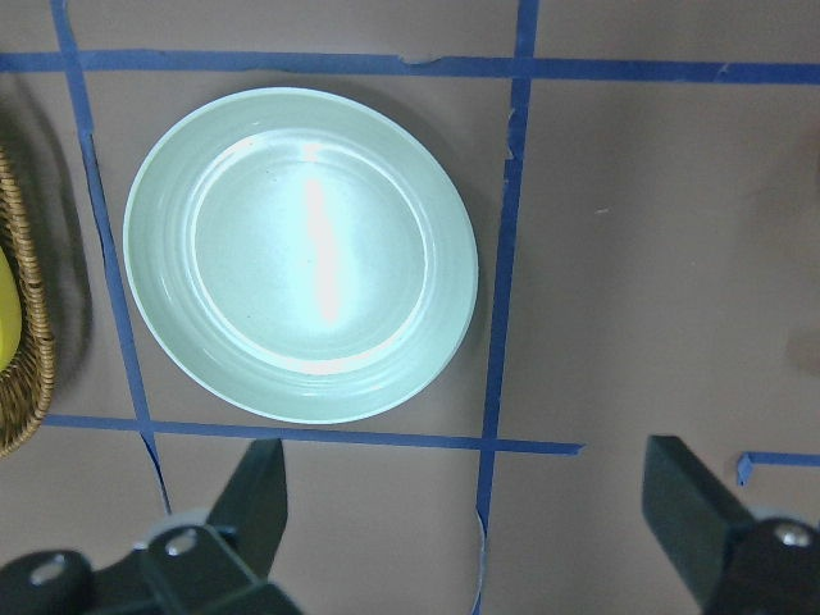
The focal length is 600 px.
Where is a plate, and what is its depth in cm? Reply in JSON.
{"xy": [303, 263], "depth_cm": 35.0}
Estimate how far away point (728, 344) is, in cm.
36.0
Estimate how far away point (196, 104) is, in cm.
32.1
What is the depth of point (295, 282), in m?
0.35
